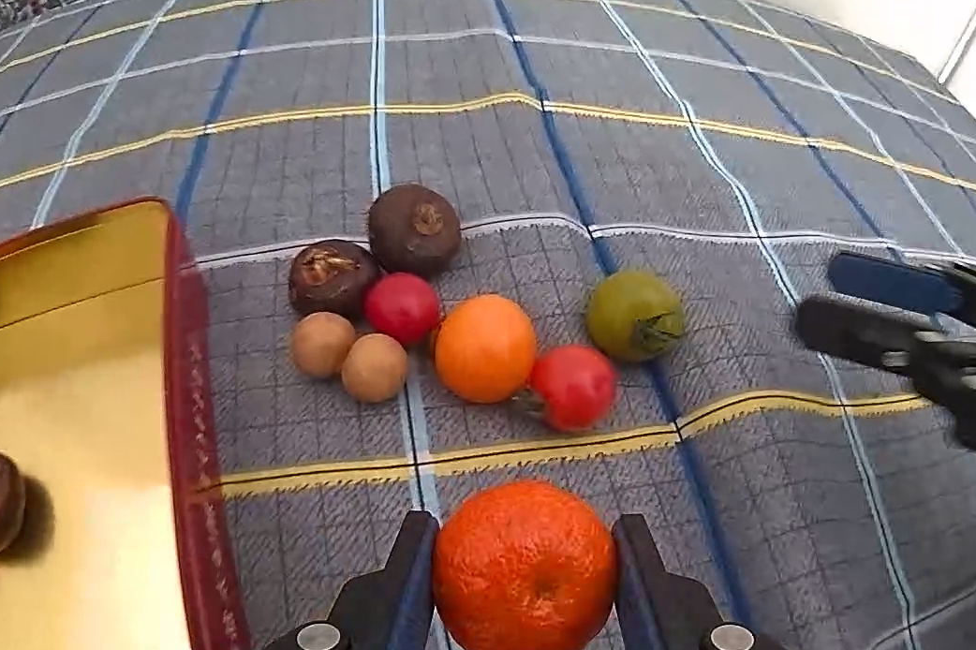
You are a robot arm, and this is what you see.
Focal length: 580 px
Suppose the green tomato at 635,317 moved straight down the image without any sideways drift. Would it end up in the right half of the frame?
yes
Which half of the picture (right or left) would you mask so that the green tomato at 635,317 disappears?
right
